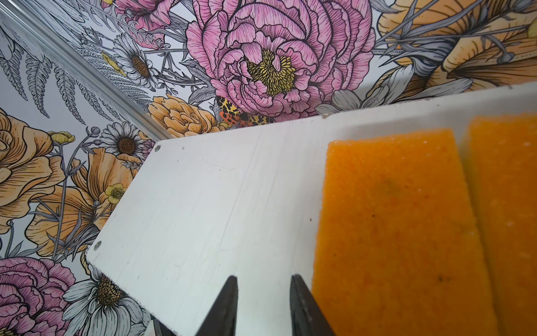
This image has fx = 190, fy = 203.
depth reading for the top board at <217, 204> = 19 cm.
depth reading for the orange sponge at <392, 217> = 9 cm.
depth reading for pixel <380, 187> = 10 cm.
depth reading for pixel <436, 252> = 8 cm.
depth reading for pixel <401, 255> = 8 cm.
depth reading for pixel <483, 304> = 7 cm.
